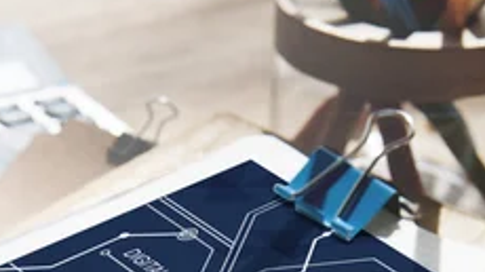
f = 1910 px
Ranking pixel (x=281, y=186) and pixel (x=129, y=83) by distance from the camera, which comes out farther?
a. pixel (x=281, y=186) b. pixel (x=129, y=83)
b.

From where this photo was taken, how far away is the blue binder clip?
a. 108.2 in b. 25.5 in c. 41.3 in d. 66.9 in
b.

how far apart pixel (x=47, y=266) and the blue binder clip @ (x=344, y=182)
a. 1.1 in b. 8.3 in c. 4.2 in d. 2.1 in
c.

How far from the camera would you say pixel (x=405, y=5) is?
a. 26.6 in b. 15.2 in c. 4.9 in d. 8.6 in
a.

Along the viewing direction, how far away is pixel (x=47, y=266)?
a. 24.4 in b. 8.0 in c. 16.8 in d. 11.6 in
a.

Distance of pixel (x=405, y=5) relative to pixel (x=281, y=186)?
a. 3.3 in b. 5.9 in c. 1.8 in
a.

